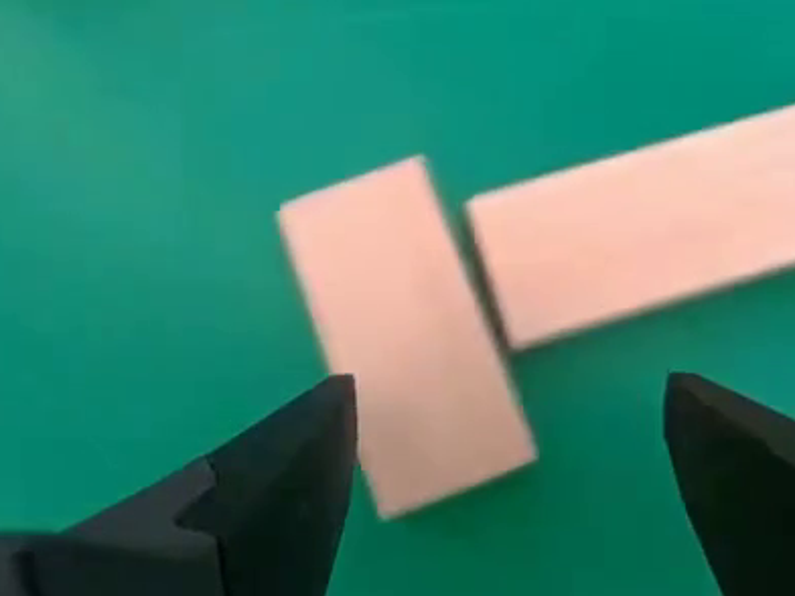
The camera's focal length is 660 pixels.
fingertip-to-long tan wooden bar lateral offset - 4.6 cm right
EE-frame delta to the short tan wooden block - 1.8 cm left, 0.9 cm up, 0.6 cm forward
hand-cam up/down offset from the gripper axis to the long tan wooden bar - 3.2 cm up
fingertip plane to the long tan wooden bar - 1.5 cm
